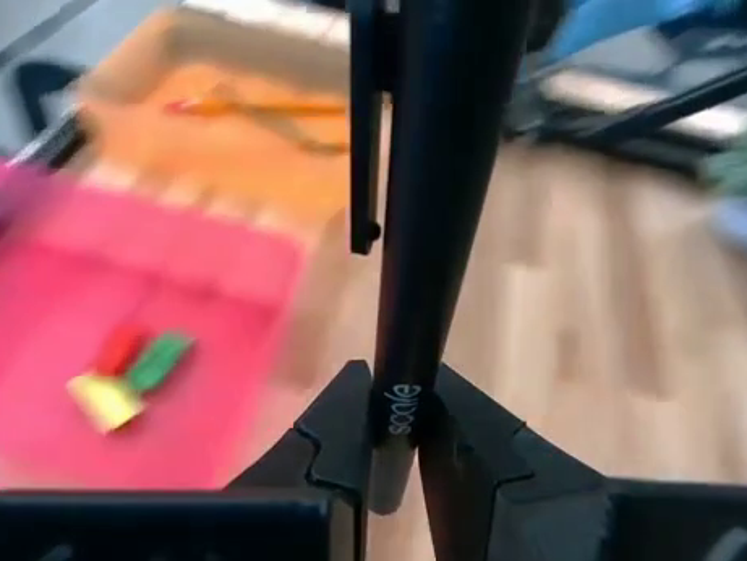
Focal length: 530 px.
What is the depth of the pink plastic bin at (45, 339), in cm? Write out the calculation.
Physical span: about 19.4 cm
Endpoints: (11, 460), (89, 189)
Span in the image = sqrt((89 - 11)^2 + (460 - 189)^2) = 282 px
Depth = focal length * physical span / span in the image = 530 * 19.4 / 282 = 36.5 cm
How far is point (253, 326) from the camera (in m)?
0.396
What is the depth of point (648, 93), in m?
0.624
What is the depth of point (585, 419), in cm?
38.0
